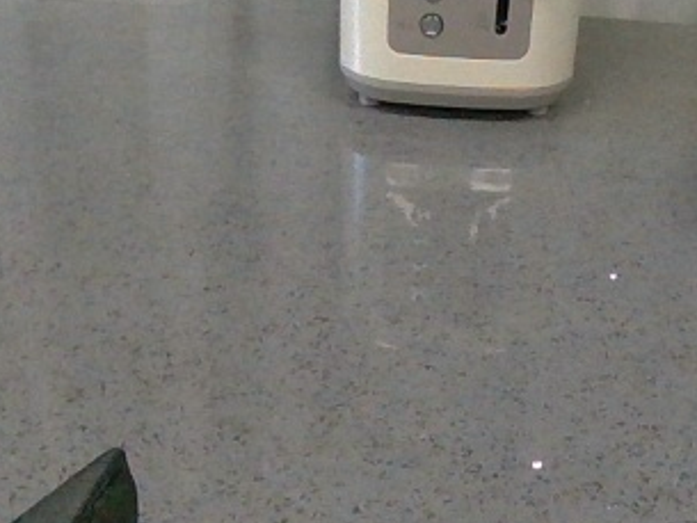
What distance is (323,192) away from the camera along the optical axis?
0.494m

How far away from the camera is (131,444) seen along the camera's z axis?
325mm

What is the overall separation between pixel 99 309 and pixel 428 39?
26.9 cm

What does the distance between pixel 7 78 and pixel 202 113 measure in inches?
5.89

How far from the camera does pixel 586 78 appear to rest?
654 mm

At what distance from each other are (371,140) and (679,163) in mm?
184

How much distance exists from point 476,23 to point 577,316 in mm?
227

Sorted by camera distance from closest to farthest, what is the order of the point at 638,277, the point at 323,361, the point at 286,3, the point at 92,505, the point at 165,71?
the point at 92,505
the point at 323,361
the point at 638,277
the point at 165,71
the point at 286,3

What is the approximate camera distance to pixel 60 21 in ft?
2.477

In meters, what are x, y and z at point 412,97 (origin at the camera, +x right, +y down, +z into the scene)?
(0.041, -0.103, 0.577)

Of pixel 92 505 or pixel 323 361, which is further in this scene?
pixel 323 361

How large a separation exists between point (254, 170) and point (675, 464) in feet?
0.962

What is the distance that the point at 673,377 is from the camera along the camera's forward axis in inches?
13.94

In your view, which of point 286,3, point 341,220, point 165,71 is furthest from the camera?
point 286,3

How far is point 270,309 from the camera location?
1.304 ft

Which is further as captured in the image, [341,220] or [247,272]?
[341,220]

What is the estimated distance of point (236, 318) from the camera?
1.282 ft

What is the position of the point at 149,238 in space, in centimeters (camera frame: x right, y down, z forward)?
(-9.5, -1.1, 45.1)

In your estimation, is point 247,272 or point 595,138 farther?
point 595,138

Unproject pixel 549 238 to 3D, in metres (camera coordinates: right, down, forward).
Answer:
(0.101, -0.011, 0.452)

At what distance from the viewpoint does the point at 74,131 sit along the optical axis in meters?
0.565

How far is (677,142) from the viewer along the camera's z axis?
55.5 cm

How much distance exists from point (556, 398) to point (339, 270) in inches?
4.98
